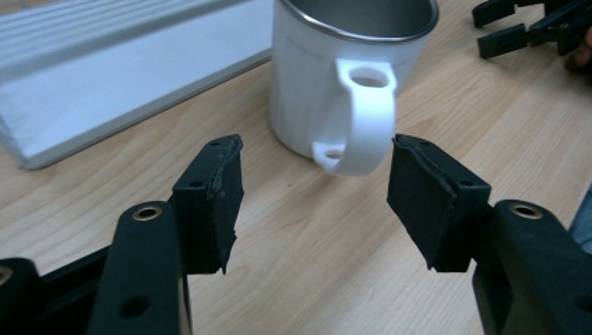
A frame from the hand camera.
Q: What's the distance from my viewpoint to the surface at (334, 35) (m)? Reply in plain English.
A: Somewhere near 0.136 m.
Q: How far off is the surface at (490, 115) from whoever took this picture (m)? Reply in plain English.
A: Approximately 0.272 m.
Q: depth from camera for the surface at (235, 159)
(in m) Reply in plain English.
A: Roughly 0.098 m from the viewpoint.
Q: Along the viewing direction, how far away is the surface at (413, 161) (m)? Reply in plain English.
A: 0.094 m, roughly.
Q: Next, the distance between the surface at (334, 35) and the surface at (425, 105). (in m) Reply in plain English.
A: That's roughly 0.165 m.
